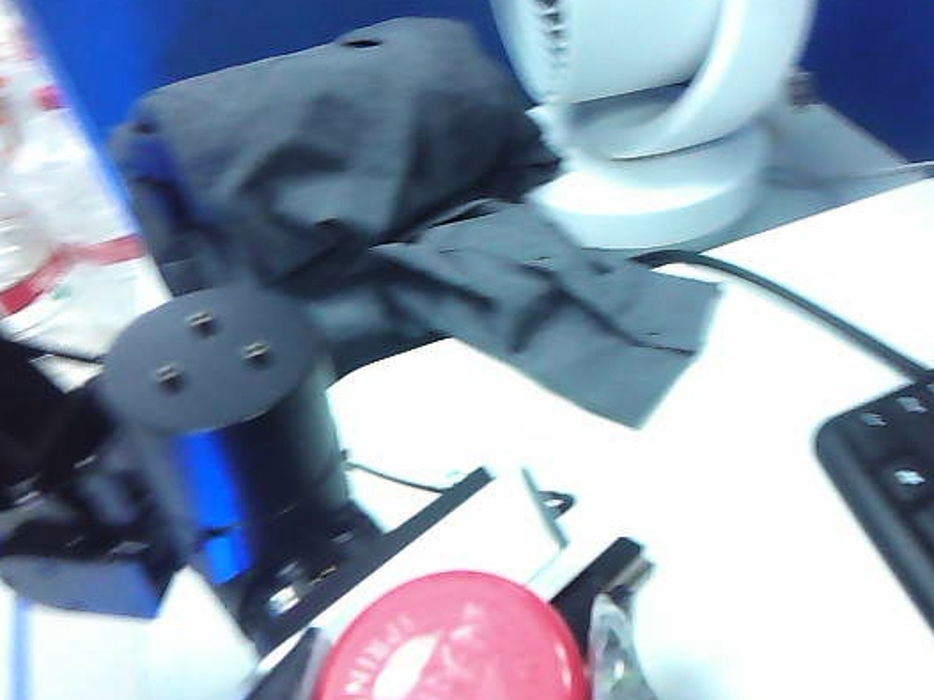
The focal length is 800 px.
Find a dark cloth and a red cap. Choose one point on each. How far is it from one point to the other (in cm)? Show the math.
Dark cloth: at (350, 151), depth ≈ 45.3 cm
Red cap: at (451, 656), depth ≈ 9.2 cm
Difference in the image plane ≈ 16.5 cm
Depth difference = 45.3 - 9.2 = 36.1 cm
Straight-line distance = √(difference in the image plane² + depth difference²) = √(16.5² + 36.1²) = 39.7 cm
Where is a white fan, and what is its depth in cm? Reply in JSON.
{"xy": [667, 62], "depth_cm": 49.9}
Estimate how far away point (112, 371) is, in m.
0.218
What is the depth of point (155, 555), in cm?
26.8
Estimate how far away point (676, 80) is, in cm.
52.7
